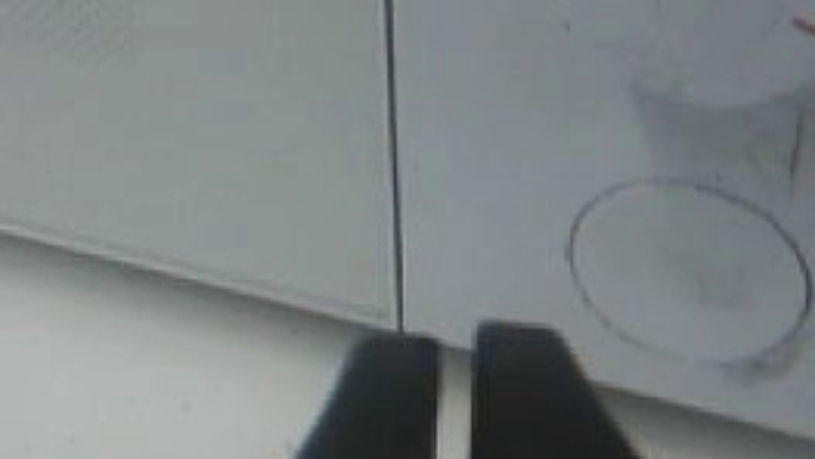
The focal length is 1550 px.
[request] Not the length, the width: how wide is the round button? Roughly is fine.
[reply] Looks like 4 centimetres.
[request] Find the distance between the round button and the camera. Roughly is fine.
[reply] About 23 centimetres.
